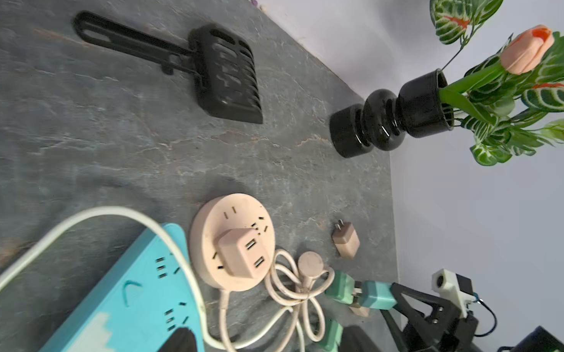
the surface at 202,5 to the surface at 249,170 dist (millimetres): 204
the surface at 314,75 vs the surface at 306,203 depth delta (millimetres): 85
measured distance the surface at 314,75 to the surface at 539,56 (millimetres): 304
farther of the surface at 510,349 and the surface at 539,56: surface at 510,349
further back: the surface at 297,146 or the surface at 202,5: surface at 297,146
the surface at 249,170 depth (millimetres): 343
